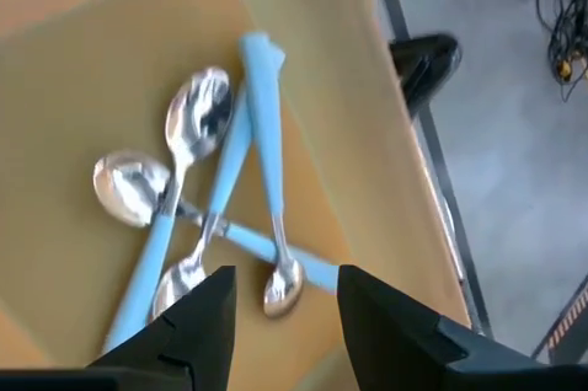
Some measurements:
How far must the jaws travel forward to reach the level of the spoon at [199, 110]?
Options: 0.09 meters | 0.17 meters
0.09 meters
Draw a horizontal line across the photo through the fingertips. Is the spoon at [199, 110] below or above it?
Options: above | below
above
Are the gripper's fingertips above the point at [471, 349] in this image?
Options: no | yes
yes
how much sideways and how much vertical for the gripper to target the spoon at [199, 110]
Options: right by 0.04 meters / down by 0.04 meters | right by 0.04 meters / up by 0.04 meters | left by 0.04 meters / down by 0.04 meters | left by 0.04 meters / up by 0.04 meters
left by 0.04 meters / up by 0.04 meters
